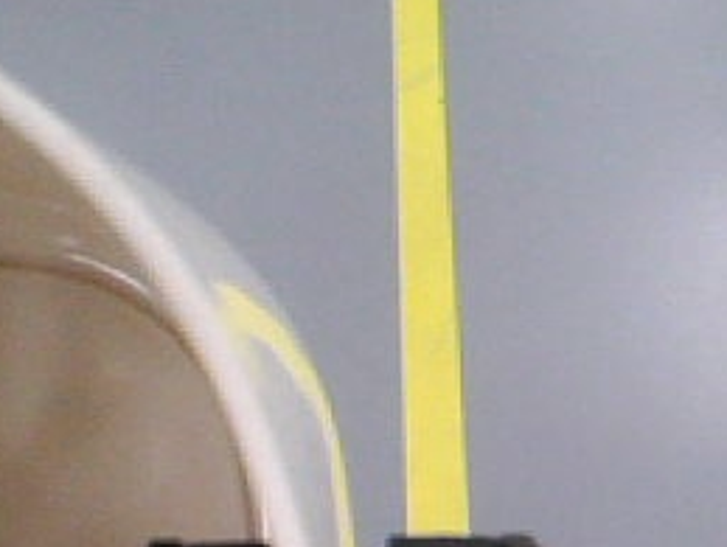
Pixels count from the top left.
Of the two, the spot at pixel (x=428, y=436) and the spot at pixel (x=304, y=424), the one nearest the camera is the spot at pixel (x=304, y=424).
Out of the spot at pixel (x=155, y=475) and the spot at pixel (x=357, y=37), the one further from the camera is the spot at pixel (x=357, y=37).
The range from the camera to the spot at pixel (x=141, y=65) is 1.59 m.
